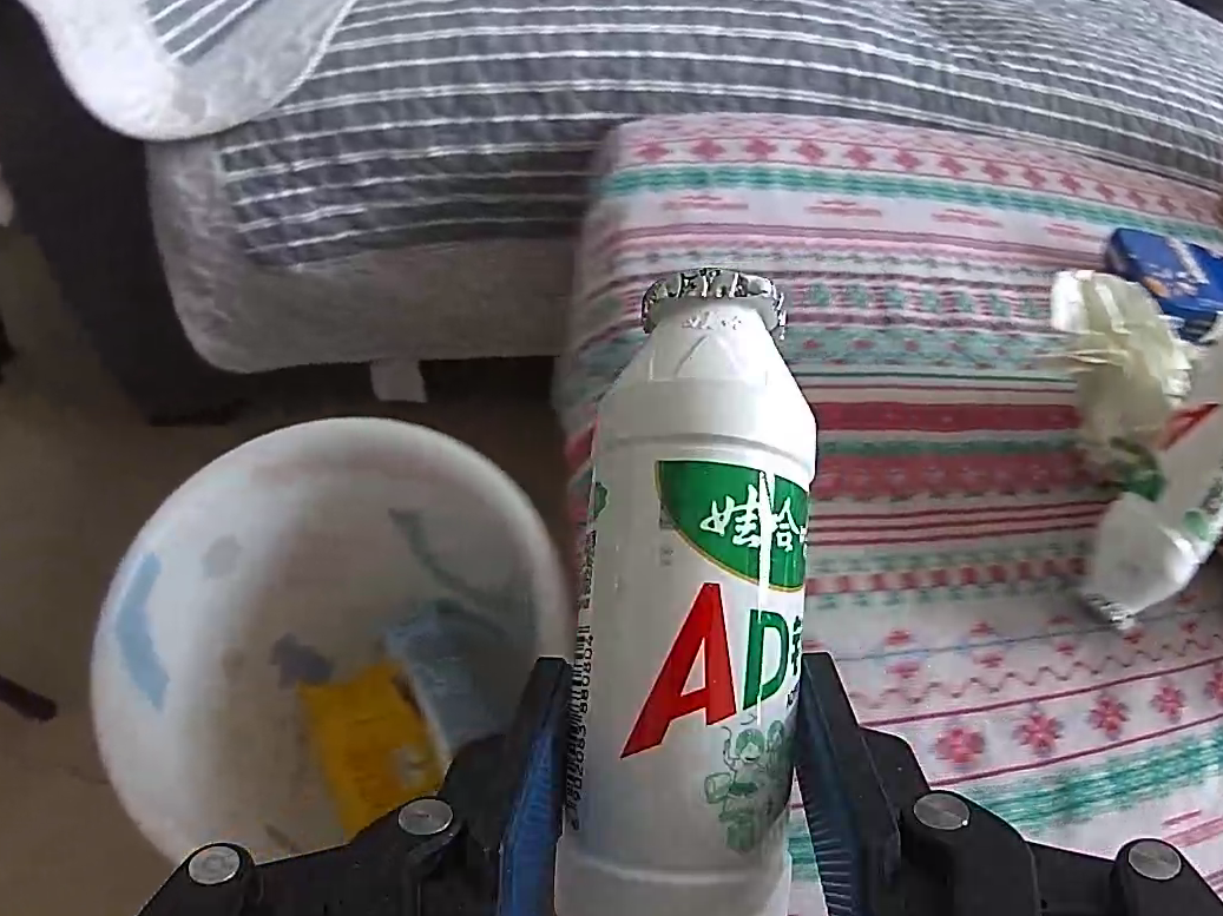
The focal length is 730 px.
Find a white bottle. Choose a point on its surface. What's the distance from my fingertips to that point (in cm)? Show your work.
Where the fingertips would meet: pixel (688, 681), depth ≈ 13.1 cm
White bottle: pixel (685, 667), depth ≈ 9.8 cm
Forward = object depth − fingertip depth = 9.8 − 13.1 = -3.3 cm
Right of the fingertips ≈ 0.0 cm
Down from the fingertips ≈ -1.1 cm
Total distance = √(forward² + right² + down²) = √((-3.3)² + 0.0² + (-1.1)²) = 3.5 cm
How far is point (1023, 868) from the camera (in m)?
0.064
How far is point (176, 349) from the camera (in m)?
0.541
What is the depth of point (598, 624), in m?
0.106
